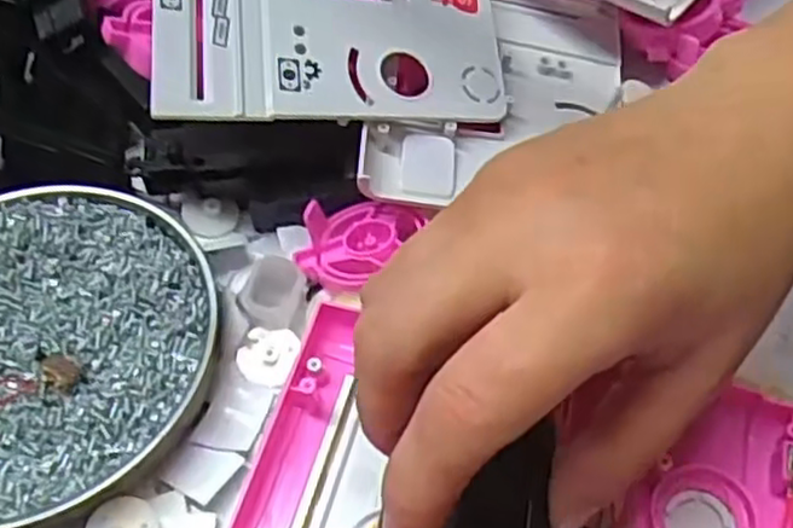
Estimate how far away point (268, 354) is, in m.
0.309
